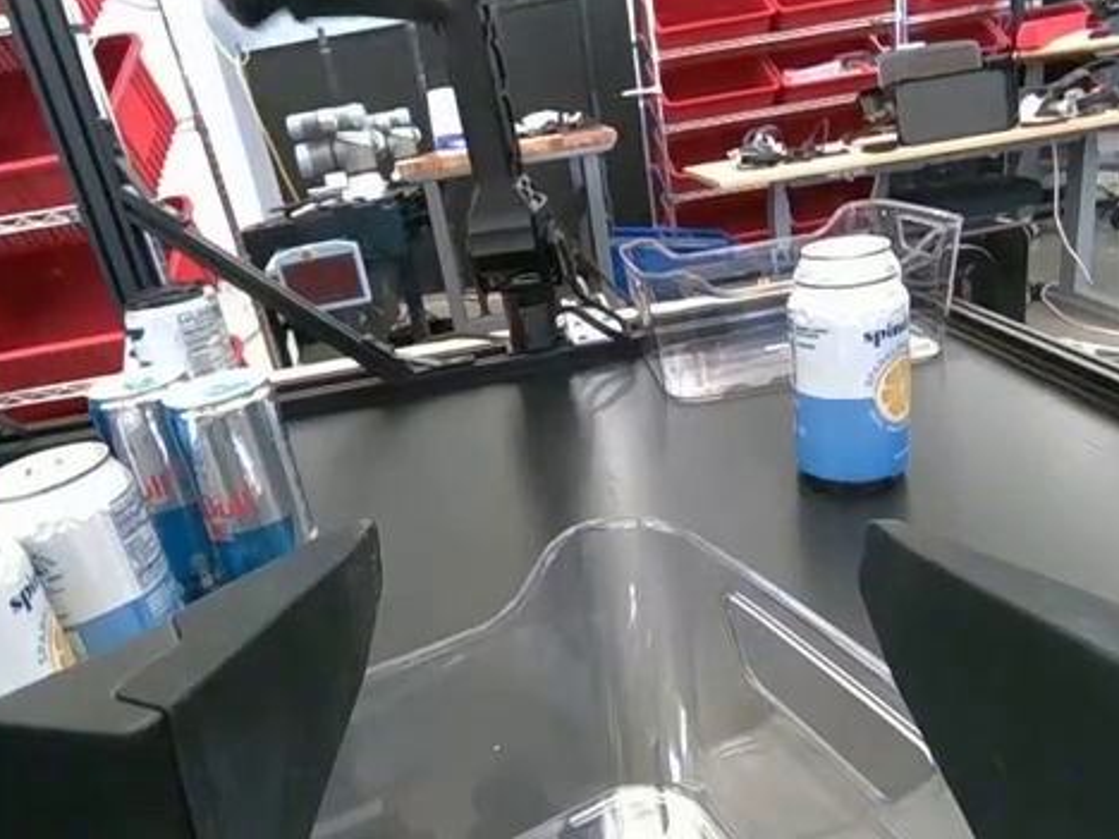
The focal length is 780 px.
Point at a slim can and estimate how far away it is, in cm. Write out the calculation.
Position in the image: (225, 424)
Opposite edges: (194, 485), (291, 451)
Apparent span = sqrt((291 - 194)**2 + (485 - 451)**2) = 103 px
Actual span ~ 4.9 cm
Depth = focal length * actual span / apparent span = 780 * 4.9 / 103 = 37.1 cm
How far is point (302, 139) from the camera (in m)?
3.046
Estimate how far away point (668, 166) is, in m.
3.172
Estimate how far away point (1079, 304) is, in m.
2.518
